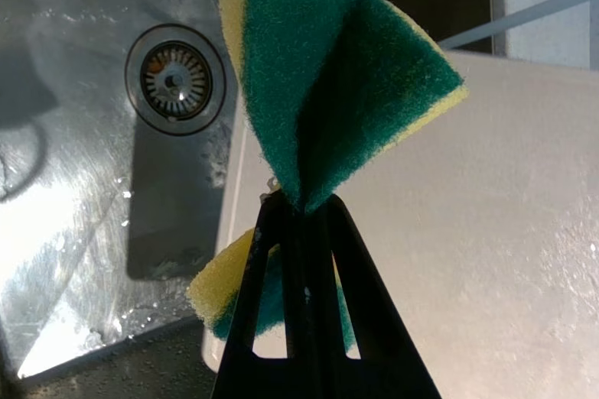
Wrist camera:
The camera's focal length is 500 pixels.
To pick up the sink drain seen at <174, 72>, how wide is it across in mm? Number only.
106

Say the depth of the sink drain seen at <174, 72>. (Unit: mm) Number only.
508

